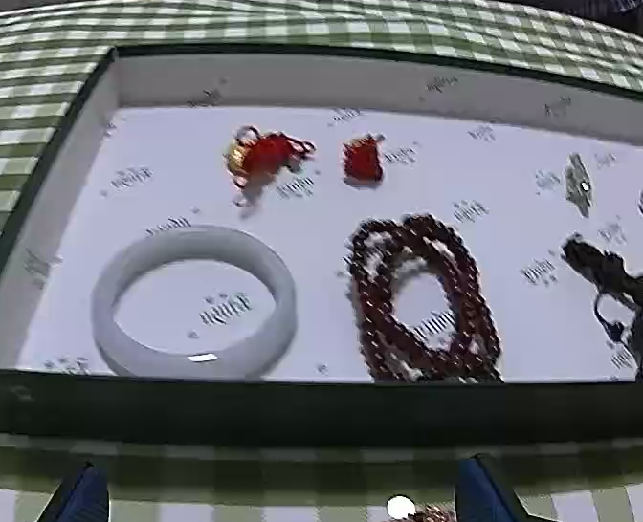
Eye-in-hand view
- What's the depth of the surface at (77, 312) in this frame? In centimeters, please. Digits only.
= 19.1
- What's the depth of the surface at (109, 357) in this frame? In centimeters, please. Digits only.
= 17.3
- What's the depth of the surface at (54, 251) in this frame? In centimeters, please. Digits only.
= 20.7
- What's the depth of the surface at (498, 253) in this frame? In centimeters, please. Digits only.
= 23.4
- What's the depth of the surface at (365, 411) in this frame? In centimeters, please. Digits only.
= 14.7
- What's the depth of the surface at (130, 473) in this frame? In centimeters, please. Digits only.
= 15.1
